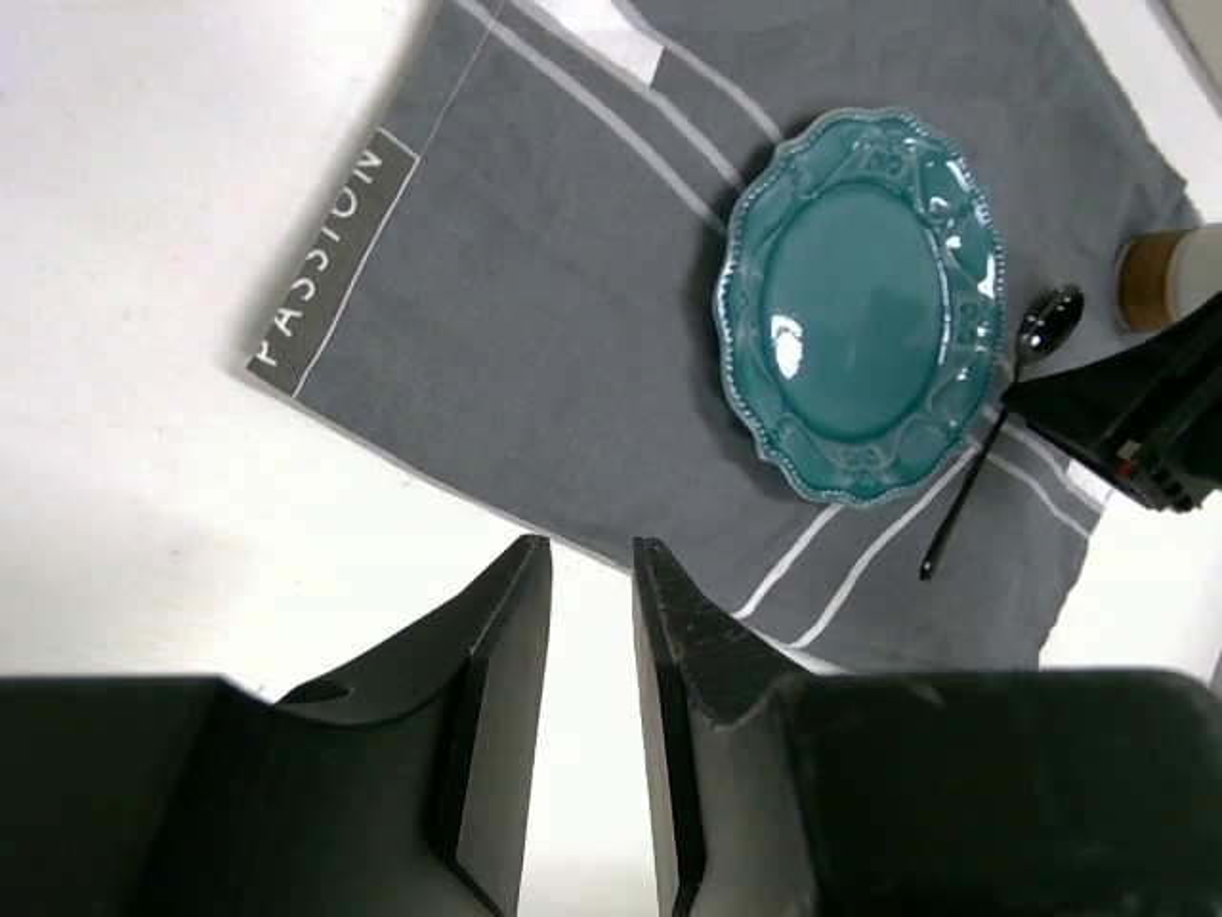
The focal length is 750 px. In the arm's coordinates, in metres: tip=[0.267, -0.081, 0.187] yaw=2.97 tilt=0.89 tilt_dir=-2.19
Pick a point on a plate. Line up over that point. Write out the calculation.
Plate: at (863, 306)
Spot straight below the gripper: (397, 466)
Error right in the picture ≈ 0.249 m
Error up in the picture ≈ 0.075 m
Picture right, in the arm's axes = (cos(yaw), sin(yaw)) = (cos(2.97), sin(2.97)) = (-0.985, 0.171)
Picture up, in the arm's axes = (-sin(yaw), cos(yaw)) = (-0.171, -0.985)
Move = error right × picture right + error up × picture up = 0.249 × (-0.985, 0.171) + 0.075 × (-0.171, -0.985) = (-0.258, -0.031) m
Goal = tip + move = (0.267, -0.081) + (-0.258, -0.031) = (0.009, -0.112) m
Distance to move = √((-0.258)² + (-0.031)²) = 0.260 m
Lined up before moving (within 0.02 m)? 0.260 ≥ 0.02, so no
